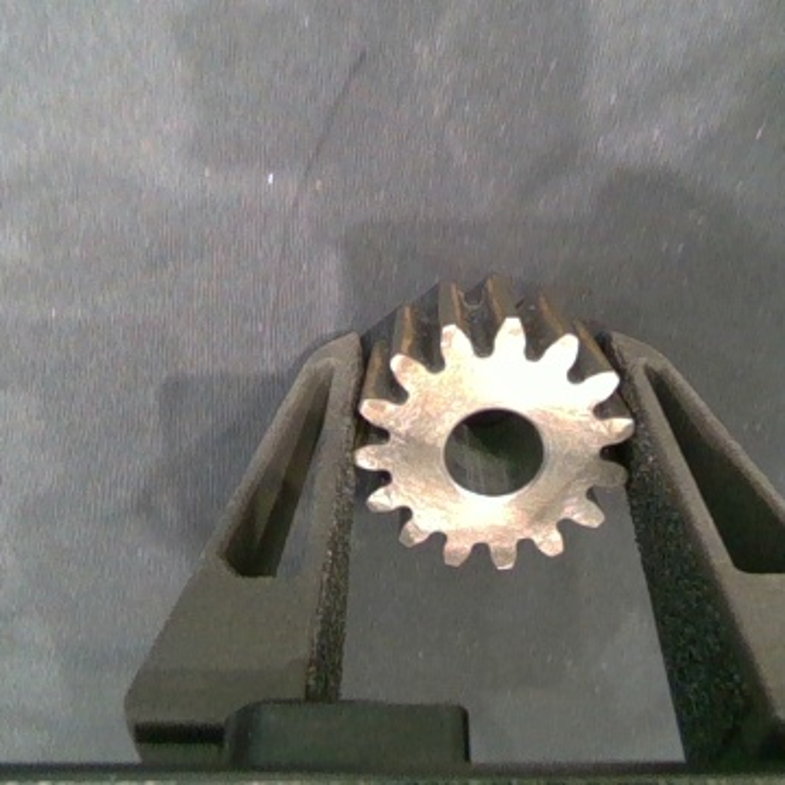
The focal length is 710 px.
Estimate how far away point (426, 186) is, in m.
0.111
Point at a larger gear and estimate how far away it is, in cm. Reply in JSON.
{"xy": [489, 380], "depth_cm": 10.1}
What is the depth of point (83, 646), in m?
0.153
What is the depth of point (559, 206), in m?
0.112
